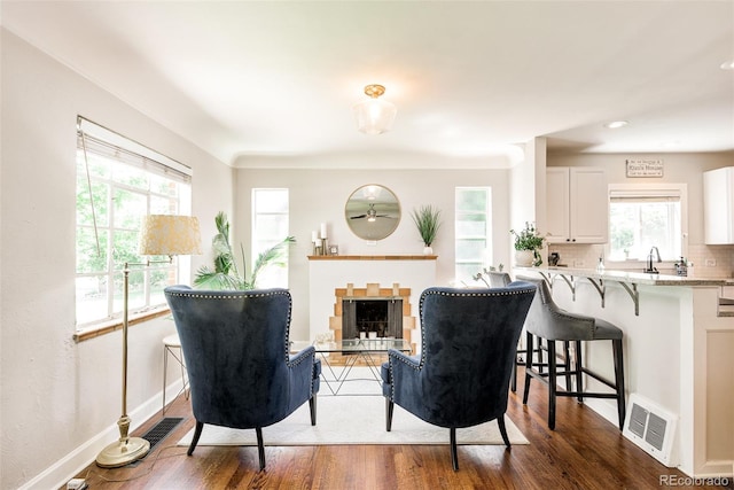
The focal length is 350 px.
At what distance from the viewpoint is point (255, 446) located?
2.27 meters

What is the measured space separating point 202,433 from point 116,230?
1.57 metres

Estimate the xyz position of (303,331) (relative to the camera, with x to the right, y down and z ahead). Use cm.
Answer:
(-86, 117, 469)

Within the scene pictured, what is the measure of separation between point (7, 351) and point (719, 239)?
6496 mm

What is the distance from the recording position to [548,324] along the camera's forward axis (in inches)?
98.8

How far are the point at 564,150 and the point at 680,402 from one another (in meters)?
3.17

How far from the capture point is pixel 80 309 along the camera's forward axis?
2.22m

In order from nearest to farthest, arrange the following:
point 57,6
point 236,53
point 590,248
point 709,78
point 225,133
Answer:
point 57,6, point 236,53, point 709,78, point 225,133, point 590,248

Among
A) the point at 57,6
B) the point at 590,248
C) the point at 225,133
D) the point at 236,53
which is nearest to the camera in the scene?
the point at 57,6

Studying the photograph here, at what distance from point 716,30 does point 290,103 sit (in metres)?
2.78

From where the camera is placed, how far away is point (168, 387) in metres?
3.00

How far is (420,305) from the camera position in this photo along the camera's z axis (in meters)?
2.02

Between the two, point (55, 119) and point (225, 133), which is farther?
point (225, 133)

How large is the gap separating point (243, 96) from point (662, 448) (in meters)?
3.69

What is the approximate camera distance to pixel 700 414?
1.92m

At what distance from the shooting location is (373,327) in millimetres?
4629

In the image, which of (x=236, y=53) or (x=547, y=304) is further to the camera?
(x=547, y=304)

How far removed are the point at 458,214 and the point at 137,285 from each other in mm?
3758

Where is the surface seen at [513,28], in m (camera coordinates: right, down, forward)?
(0.81, -1.19, 1.91)

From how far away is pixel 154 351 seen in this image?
2.80 meters

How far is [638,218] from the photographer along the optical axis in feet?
14.6

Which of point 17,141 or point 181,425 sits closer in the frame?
point 17,141

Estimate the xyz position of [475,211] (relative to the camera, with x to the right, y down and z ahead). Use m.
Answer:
(1.49, -0.46, 4.77)
